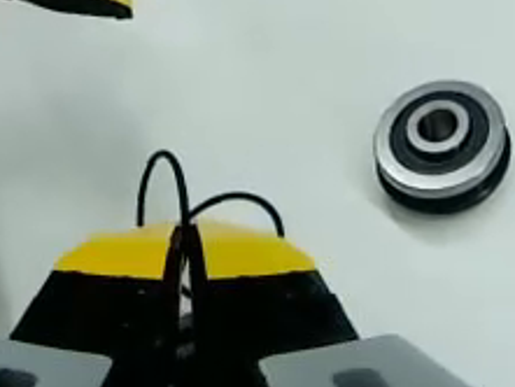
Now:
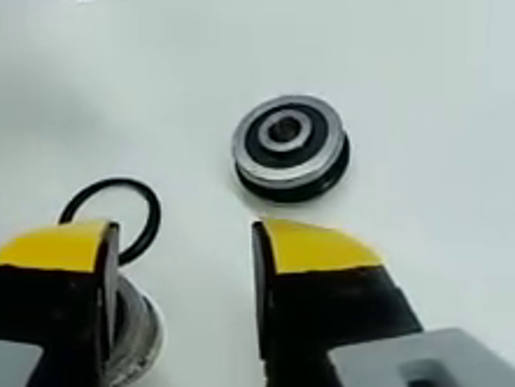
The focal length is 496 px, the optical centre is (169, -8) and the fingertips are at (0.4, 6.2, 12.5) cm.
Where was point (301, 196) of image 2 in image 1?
[456, 207]
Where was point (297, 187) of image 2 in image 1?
[452, 196]
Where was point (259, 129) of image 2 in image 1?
[406, 124]
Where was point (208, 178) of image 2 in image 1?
[344, 185]
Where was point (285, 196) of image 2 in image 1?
[437, 206]
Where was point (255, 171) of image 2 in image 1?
[401, 177]
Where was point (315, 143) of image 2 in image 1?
[475, 141]
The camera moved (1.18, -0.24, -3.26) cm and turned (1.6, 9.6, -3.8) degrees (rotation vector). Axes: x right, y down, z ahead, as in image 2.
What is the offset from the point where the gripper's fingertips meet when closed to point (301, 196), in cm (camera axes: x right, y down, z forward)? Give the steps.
In image 1: (456, 207)
Lens distortion: too large to triangulate
Depth by eye ≈ 15.8 cm
Right of the camera ≈ 4.6 cm
Down from the camera ≈ 7.1 cm
From the fingertips = (right, down, depth) − fingertips = (4.6, 7.1, 15.8) − (0.4, 6.2, 12.5) = (4.2, 0.9, 3.3) cm
Would the fingertips close on that exact spot? no
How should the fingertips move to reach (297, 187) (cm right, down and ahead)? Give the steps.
In image 1: (452, 196)
Lens distortion: too large to triangulate
Depth by eye ≈ 15.5 cm
Right of the camera ≈ 4.3 cm
Down from the camera ≈ 6.6 cm
From the fingertips = (right, down, depth) − fingertips = (4.3, 6.6, 15.5) − (0.4, 6.2, 12.5) = (3.9, 0.4, 3.0) cm
Would the fingertips close on that exact spot? no
